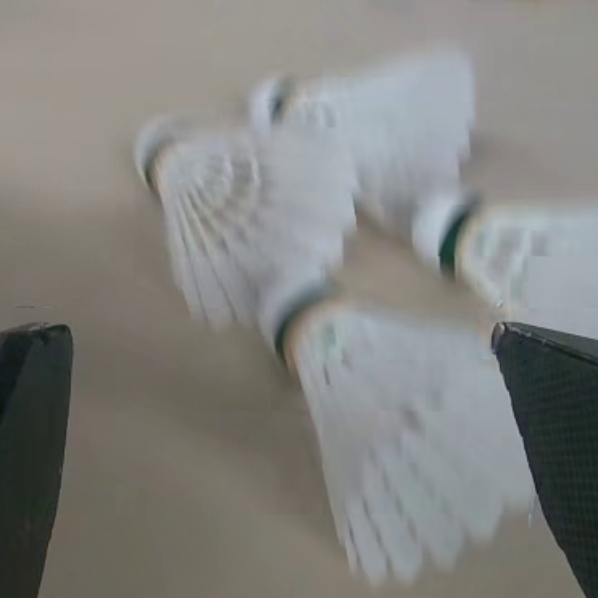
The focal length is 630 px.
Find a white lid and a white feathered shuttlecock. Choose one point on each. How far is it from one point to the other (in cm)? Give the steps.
White lid: pixel (439, 208), depth ≈ 18.8 cm
White feathered shuttlecock: pixel (421, 447), depth ≈ 15.3 cm
Gap across the image ≈ 6.5 cm
Depth gap = 18.8 - 15.3 = 3.5 cm
Total distance = √(gap across the image² + depth gap²) = √(6.5² + 3.5²) = 7.4 cm
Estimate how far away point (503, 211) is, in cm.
18.1
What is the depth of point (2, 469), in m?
0.066
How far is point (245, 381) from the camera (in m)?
0.170
